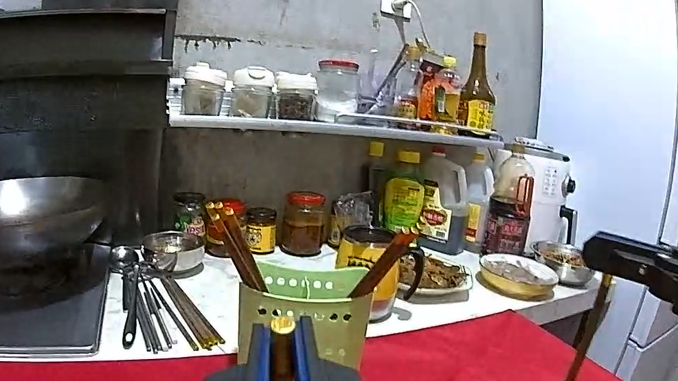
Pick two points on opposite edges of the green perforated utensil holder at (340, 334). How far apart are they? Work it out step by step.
True size ≈ 13.1 cm
Edges: (239, 310), (368, 318)
Size in pixels = √((368 − 239)² + (318 − 310)²) = 129 px
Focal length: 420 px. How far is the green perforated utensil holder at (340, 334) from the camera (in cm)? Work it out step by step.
Distance from the camera = focal length × true size ÷ size in pixels = 420 × 13.1 ÷ 129 = 42.7 cm
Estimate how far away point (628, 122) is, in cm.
79.0
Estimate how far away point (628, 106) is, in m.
0.78
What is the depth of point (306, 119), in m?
0.82
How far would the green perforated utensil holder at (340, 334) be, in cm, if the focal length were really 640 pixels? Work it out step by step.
Distance from the camera = focal length × true size ÷ size in pixels = 640 × 13.1 ÷ 129 = 65.0 cm
